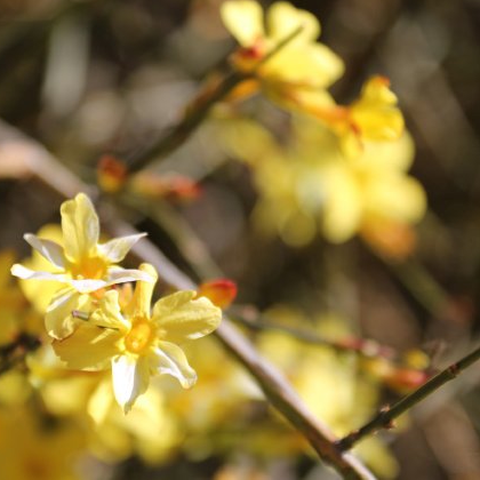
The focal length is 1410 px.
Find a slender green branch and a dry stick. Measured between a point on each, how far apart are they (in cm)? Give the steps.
Slender green branch: at (422, 392), depth ≈ 19.7 cm
Dry stick: at (205, 108), depth ≈ 23.6 cm
Difference in the image plane ≈ 5.3 cm
Depth difference = 23.6 - 19.7 = 3.9 cm
Straight-line distance = sqrt(difference in the image plane^2 + depth difference^2) = sqrt(5.3^2 + 3.9^2) = 6.6 cm
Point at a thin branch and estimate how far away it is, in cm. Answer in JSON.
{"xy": [166, 273], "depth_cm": 23.6}
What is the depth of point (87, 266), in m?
0.21
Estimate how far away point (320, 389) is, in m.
0.29
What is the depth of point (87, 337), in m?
0.20
